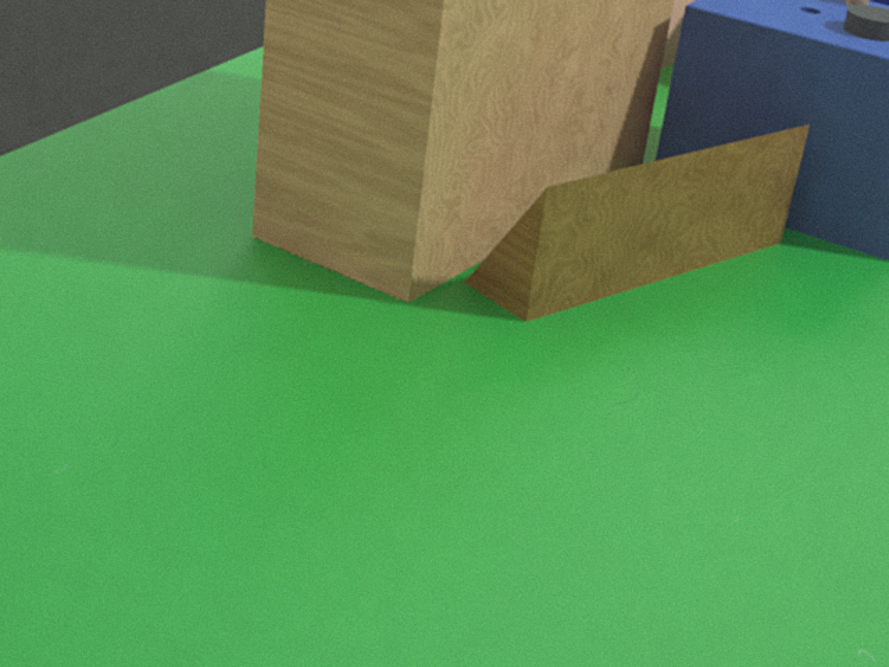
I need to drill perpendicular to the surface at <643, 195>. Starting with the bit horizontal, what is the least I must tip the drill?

~0°

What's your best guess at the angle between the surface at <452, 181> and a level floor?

~90°

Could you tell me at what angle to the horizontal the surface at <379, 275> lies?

~90°

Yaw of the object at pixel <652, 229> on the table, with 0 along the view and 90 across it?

~47°

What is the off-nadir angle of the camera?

~61°

